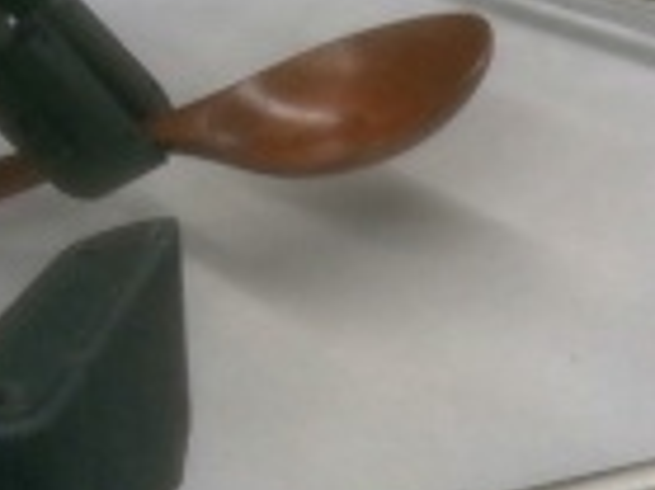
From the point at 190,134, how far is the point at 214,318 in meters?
0.041

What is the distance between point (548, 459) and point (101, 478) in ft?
0.414

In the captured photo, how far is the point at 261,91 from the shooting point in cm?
22.4

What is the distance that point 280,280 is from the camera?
9.26 inches

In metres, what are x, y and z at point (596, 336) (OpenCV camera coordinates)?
(0.055, 0.019, 0.204)

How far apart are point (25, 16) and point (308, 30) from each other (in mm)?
95

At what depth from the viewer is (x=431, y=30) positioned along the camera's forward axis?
221mm

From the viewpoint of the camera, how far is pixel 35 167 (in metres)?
0.233

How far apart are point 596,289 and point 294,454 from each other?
0.071 meters

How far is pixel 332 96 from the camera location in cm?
21.8

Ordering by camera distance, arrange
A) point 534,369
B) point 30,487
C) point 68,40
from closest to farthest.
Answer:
point 30,487
point 534,369
point 68,40

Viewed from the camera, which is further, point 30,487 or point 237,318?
point 237,318

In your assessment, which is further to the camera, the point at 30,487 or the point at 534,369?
the point at 534,369

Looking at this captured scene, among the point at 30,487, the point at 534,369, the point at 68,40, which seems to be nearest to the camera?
the point at 30,487

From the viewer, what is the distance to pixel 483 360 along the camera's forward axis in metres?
0.207

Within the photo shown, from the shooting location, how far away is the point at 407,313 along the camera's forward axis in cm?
22.0

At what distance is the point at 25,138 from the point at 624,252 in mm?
131

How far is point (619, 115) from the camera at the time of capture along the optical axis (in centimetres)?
24.9

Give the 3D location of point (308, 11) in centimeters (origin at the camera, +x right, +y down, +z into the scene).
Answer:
(-0.5, -7.1, 31.2)

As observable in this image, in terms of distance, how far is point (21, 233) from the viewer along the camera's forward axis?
0.878 ft

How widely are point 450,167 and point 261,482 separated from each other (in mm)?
92

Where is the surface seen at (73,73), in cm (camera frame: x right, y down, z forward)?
(-5.3, -3.6, 21.8)
